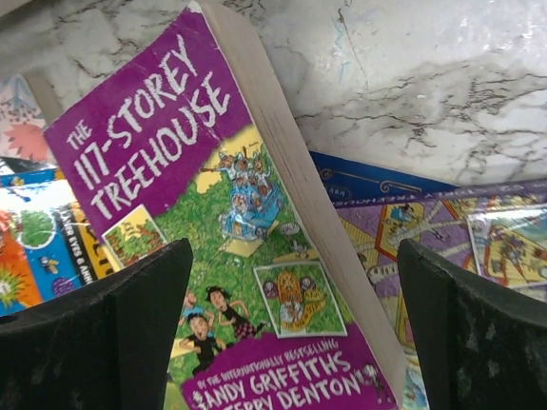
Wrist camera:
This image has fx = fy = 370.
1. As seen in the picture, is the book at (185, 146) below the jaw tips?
no
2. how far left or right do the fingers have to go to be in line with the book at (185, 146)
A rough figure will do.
left 0.05 m
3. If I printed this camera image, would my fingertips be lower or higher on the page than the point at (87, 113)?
lower
